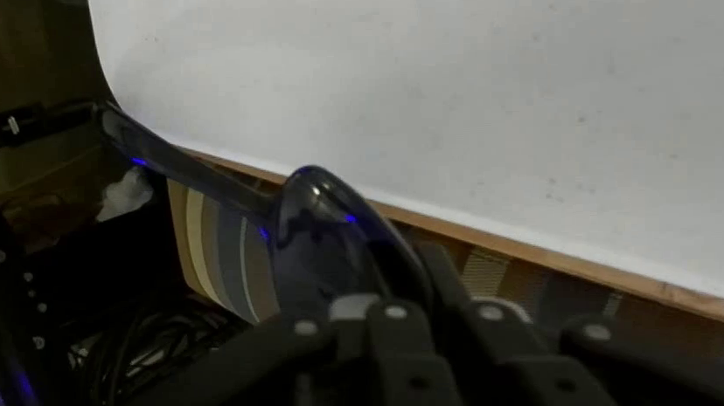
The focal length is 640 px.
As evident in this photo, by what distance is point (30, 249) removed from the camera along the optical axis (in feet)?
1.815

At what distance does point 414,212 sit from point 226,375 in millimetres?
115

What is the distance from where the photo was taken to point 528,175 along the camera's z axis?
17.8 cm

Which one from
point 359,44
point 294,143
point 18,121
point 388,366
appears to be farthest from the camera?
point 18,121

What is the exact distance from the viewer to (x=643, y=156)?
158 millimetres

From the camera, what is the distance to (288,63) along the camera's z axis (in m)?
0.225

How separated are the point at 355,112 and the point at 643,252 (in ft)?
0.310

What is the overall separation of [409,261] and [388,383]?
0.191 ft

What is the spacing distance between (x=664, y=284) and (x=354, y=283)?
7.6cm

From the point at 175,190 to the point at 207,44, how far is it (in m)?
0.187

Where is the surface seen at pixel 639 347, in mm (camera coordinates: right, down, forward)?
(49, 26, 120)

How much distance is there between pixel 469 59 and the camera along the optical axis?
0.589ft

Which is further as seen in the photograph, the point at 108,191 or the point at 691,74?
the point at 108,191

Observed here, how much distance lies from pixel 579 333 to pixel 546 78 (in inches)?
2.80

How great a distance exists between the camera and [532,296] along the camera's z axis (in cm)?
25.8

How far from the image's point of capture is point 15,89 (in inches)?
77.92

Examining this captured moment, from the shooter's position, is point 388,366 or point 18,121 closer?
point 388,366

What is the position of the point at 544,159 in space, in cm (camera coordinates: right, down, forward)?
(4.7, -1.1, 17.4)

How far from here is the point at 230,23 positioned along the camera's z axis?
0.239 metres

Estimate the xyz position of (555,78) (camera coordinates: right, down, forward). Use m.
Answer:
(0.048, -0.031, 0.166)

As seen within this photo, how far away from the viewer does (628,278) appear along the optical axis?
17.4 centimetres

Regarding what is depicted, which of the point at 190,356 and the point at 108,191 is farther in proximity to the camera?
the point at 108,191

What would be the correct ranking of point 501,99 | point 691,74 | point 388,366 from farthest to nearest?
point 501,99, point 691,74, point 388,366
